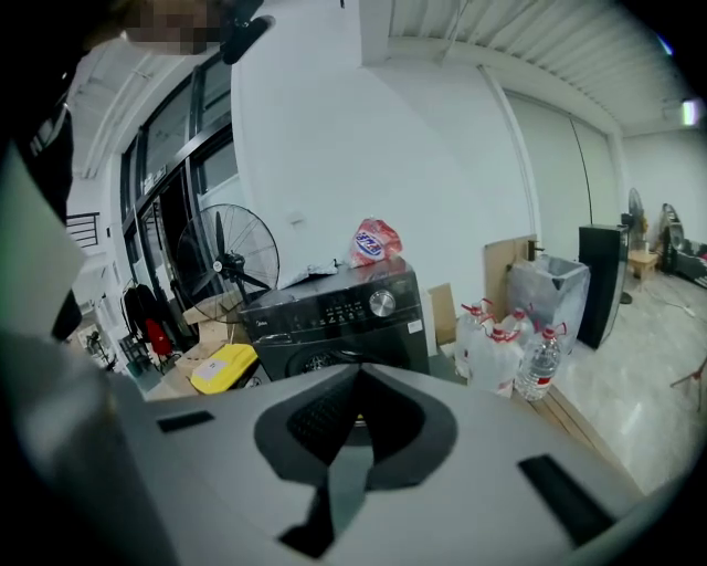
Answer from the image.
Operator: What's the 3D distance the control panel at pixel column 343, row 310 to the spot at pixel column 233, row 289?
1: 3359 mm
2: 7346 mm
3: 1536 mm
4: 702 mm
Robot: 3
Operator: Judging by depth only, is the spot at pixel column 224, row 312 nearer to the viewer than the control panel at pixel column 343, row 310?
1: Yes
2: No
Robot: 2
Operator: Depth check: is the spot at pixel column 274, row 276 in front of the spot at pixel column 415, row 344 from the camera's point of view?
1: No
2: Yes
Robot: 1
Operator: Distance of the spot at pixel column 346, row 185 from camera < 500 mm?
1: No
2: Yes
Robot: 1
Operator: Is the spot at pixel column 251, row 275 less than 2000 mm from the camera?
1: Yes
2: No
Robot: 1
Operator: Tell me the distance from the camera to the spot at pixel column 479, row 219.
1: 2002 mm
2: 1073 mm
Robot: 2
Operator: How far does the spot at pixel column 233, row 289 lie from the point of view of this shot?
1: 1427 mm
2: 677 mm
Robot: 1
